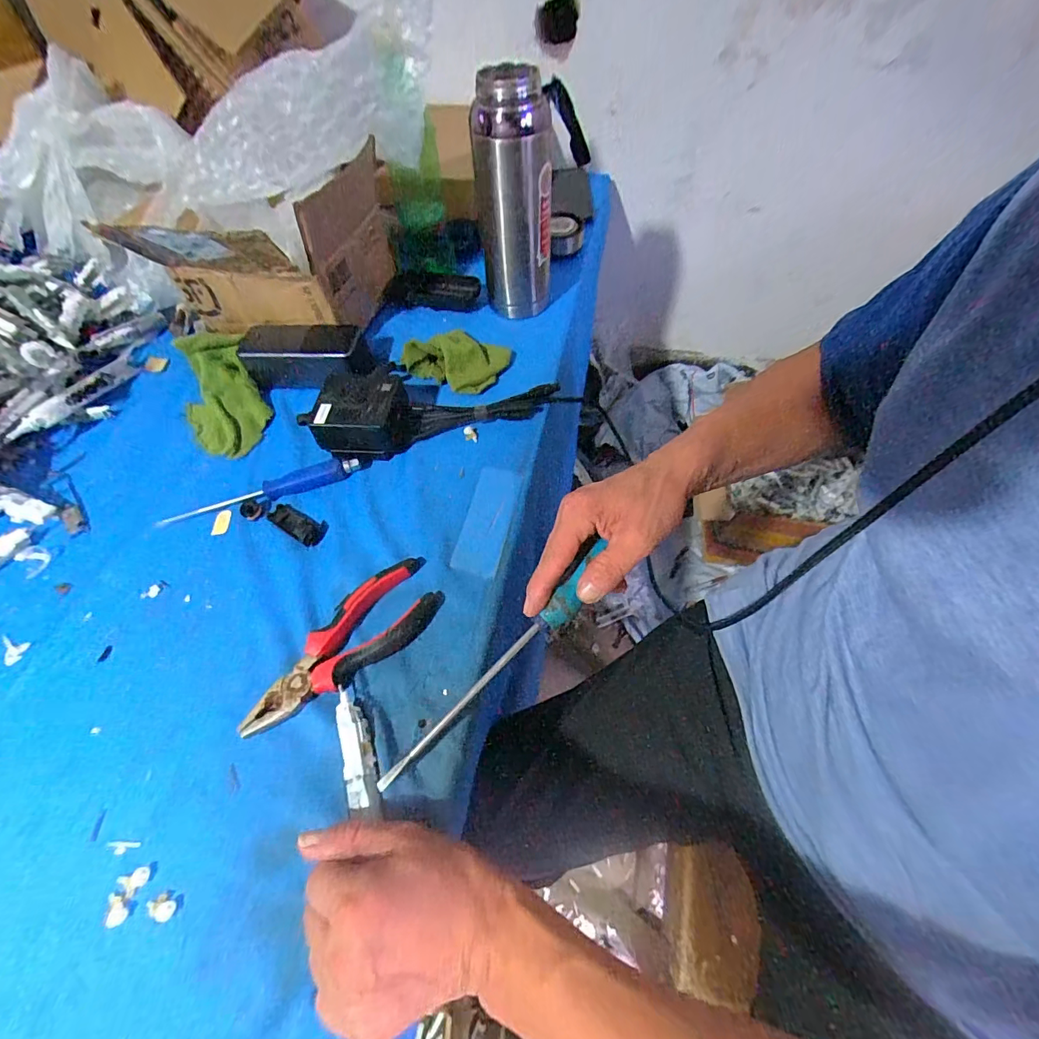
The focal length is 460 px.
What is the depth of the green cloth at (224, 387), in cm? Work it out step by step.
Edges: (189, 335), (246, 455)
True size across the line of sight ≈ 14.7 cm
Size in pixels = √((246 - 189)² + (455 - 335)²) = 133 px
Depth = focal length × true size / size in pixels = 460 × 14.7 / 133 = 50.8 cm
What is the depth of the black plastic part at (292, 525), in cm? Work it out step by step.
Edges: (268, 511), (323, 538)
True size across the line of sight ≈ 5.7 cm
Size in pixels = √((323 - 268)² + (538 - 511)²) = 61 px
Depth = focal length × true size / size in pixels = 460 × 5.7 / 61 = 43.0 cm
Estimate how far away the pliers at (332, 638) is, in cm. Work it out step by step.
Edges: (238, 730), (443, 594)
True size across the line of sight ≈ 18.8 cm
Size in pixels = √((443 - 238)² + (730 - 594)²) = 246 px
Depth = focal length × true size / size in pixels = 460 × 18.8 / 246 = 35.2 cm
